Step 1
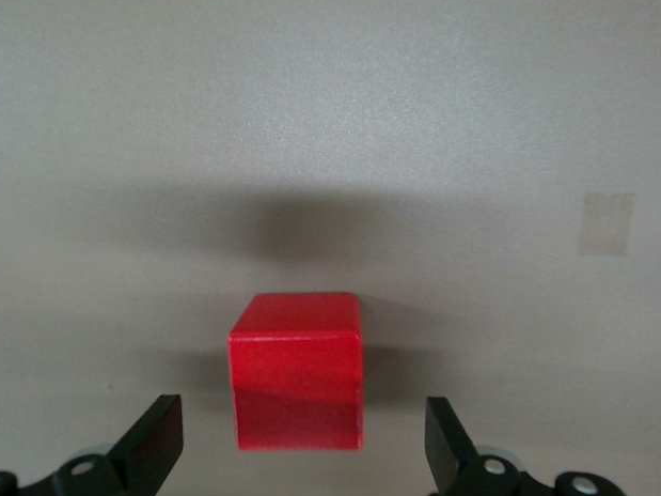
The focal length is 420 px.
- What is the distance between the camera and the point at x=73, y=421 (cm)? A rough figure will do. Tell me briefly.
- About 22 cm from the camera.
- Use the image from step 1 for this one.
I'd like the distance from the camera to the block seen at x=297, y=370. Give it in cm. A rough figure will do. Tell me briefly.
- Looks like 15 cm.
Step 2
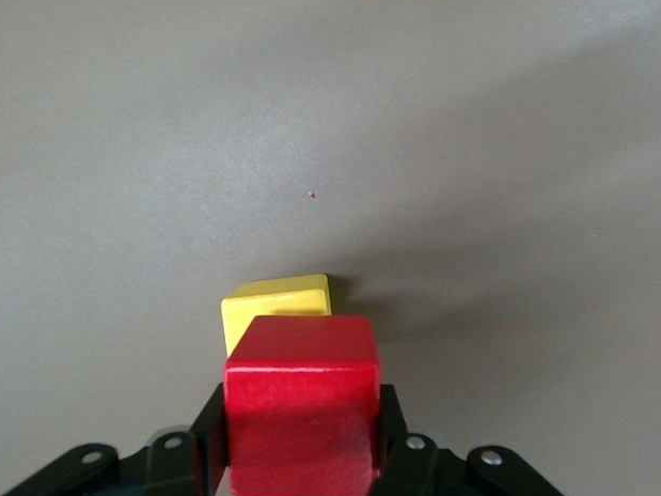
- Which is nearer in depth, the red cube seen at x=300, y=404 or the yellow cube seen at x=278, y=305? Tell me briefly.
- the red cube
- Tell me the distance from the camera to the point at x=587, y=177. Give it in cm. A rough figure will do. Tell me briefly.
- About 23 cm.
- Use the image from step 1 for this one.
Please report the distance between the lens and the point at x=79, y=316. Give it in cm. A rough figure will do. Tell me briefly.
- Close to 20 cm.
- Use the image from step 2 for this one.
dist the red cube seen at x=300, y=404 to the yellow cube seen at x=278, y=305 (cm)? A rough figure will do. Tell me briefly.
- Estimated: 7 cm.
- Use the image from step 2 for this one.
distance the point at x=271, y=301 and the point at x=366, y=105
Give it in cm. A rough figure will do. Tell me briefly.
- Around 12 cm.
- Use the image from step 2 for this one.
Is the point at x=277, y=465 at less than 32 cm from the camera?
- yes
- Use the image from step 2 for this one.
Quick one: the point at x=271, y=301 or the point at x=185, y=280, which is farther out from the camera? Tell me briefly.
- The point at x=185, y=280 is farther.
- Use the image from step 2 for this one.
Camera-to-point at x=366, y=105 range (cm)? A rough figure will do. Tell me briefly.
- Depth: 22 cm.
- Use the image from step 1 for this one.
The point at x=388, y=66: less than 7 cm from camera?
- no
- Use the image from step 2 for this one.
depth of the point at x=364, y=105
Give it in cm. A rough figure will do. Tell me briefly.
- 22 cm, roughly.
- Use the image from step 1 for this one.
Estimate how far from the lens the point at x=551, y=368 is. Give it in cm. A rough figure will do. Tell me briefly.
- Approximately 20 cm.
